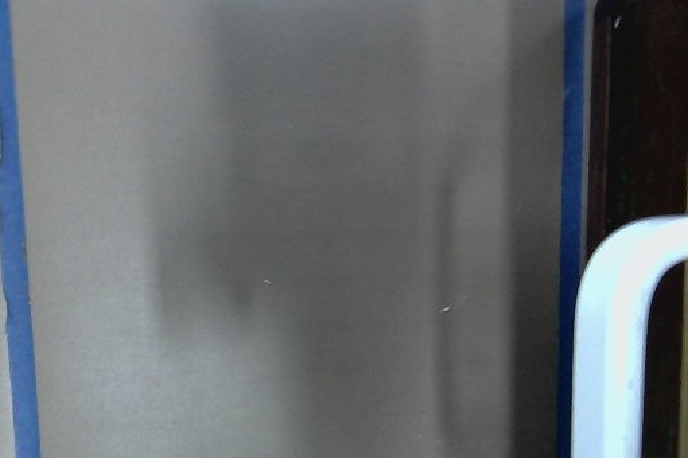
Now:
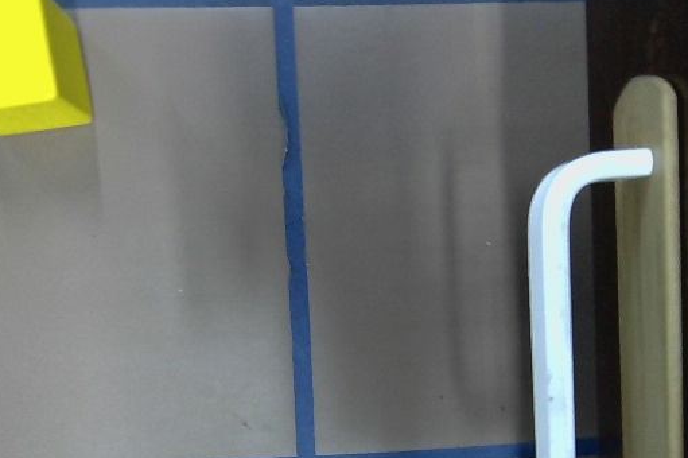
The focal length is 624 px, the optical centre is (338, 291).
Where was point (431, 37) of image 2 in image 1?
[193, 19]
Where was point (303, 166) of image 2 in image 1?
[24, 178]
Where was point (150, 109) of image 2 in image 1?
out of view
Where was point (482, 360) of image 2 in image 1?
[258, 420]
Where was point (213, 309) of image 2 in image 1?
out of view
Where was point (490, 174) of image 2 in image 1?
[270, 195]
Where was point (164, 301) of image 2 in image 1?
out of view
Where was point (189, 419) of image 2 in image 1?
out of view
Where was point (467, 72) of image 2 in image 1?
[241, 66]
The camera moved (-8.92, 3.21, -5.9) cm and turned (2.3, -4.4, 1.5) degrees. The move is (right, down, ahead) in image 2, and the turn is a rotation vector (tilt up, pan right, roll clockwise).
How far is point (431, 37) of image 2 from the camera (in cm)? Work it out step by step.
Match in image 1: (193, 19)
Lens distortion: small
Without the rotation = (193, 19) rotated by (-2.3, 4.4, -1.5) degrees = (238, 55)
Shift in x = 238 − 431 = -193 px
Pixels from centre = 238 − 338 = -100 px
Depth = (focal length × move right − pixels from centre × move ahead) ÷ shift = (624 × (-8.92) − (-100) × (-5.9)) ÷ (-193) = (-5566.08 − 590) ÷ (-193) = -6156.08 ÷ (-193) = 31.9 cm
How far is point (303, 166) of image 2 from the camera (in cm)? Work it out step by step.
Match in image 1: (24, 178)
Lens distortion: small
Without the rotation = (24, 178) rotated by (-2.3, 4.4, -1.5) degrees = (81, 214)
Shift in x = 81 − 303 = -222 px
Pixels from centre = 81 − 338 = -257 px
Depth = (focal length × move right − pixels from centre × move ahead) ÷ shift = (624 × (-8.92) − (-257) × (-5.9)) ÷ (-222) = (-5566.08 − 1516.3) ÷ (-222) = -7082.38 ÷ (-222) = 31.9 cm
